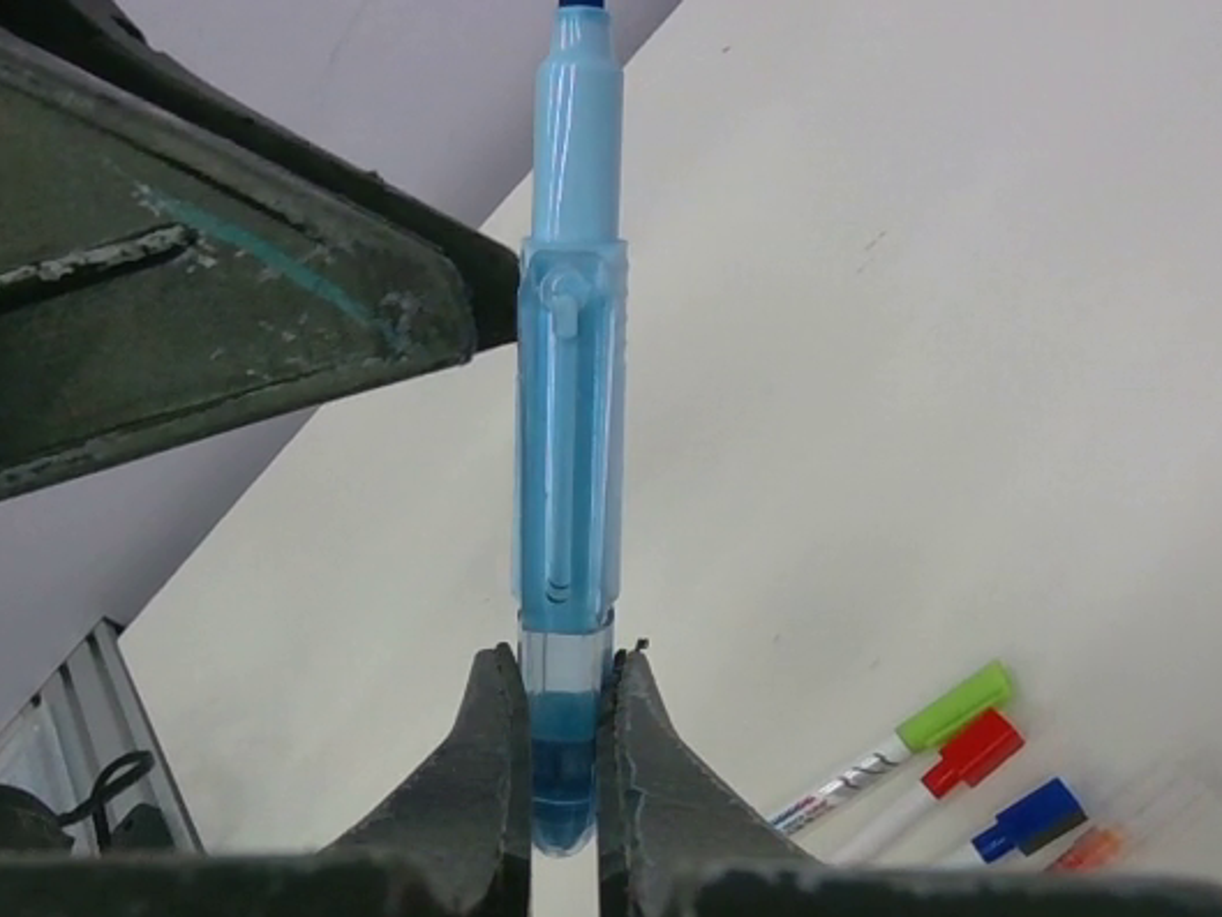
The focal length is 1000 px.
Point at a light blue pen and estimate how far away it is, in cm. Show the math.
Pixel: (569, 282)
Endpoints: (519, 426), (621, 427)
Span in pixels = √((621 − 519)² + (427 − 426)²) = 102 px
Actual span ≈ 1.2 cm
Depth = focal length × actual span ÷ span in pixels = 1000 × 1.2 ÷ 102 = 11.8 cm
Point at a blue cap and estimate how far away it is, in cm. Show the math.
Pixel: (1045, 814)
Endpoints: (982, 857), (1073, 797)
Span in pixels = √((1073 − 982)² + (857 − 797)²) = 109 px
Actual span ≈ 3.2 cm
Depth = focal length × actual span ÷ span in pixels = 1000 × 3.2 ÷ 109 = 29.4 cm
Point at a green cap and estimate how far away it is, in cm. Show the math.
Pixel: (985, 691)
Endpoints: (906, 745), (1007, 676)
Span in pixels = √((1007 − 906)² + (745 − 676)²) = 122 px
Actual span ≈ 4.0 cm
Depth = focal length × actual span ÷ span in pixels = 1000 × 4.0 ÷ 122 = 32.8 cm
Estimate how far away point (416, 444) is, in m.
0.619
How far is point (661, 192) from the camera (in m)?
0.615
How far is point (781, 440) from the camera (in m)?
0.452
